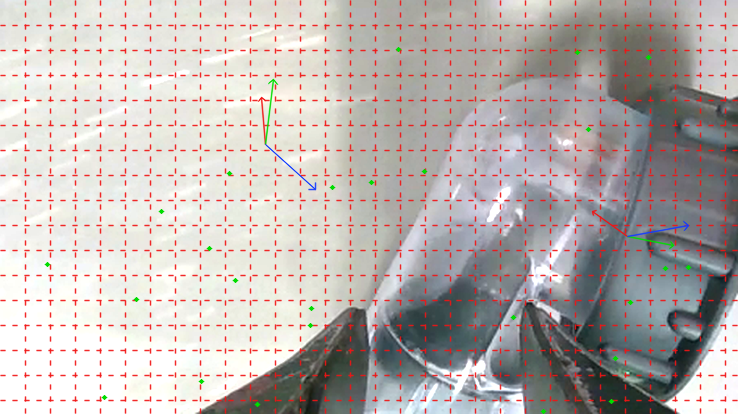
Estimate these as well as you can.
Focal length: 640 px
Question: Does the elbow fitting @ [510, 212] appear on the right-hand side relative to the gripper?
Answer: yes

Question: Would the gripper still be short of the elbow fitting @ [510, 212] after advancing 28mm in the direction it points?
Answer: no

